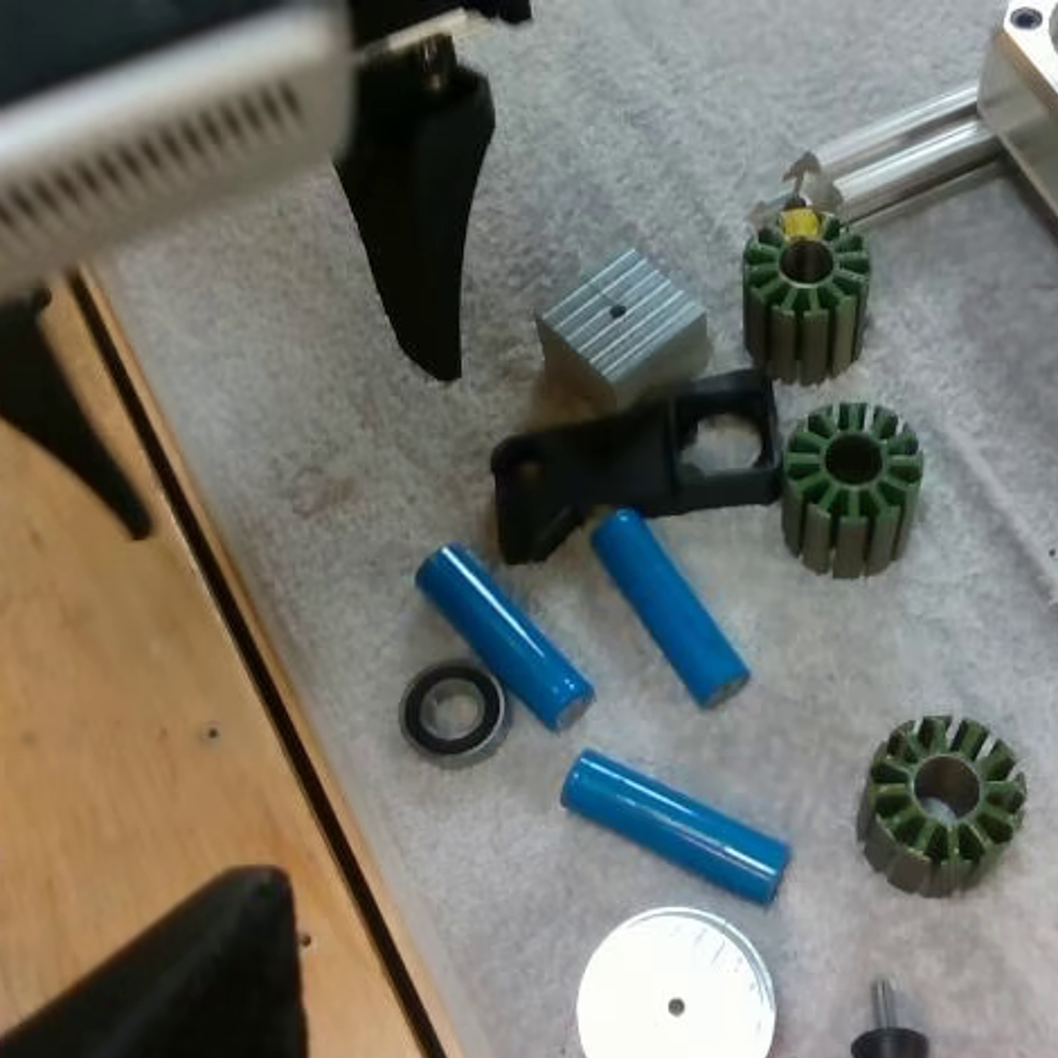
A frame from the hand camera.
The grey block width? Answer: About 0.047 meters
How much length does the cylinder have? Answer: About 0.066 meters
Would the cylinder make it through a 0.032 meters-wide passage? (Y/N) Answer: Y
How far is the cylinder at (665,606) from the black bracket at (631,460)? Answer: About 0.049 meters
